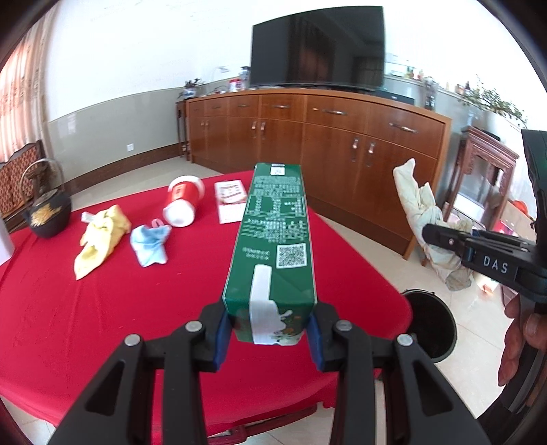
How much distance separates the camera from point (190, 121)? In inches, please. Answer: 75.7 in.
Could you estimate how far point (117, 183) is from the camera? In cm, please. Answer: 184.0 cm.
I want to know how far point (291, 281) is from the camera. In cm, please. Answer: 8.6 cm.
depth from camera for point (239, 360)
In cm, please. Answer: 16.8 cm.
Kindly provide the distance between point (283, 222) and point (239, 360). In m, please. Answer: 0.140 m.
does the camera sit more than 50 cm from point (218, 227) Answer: Nope.
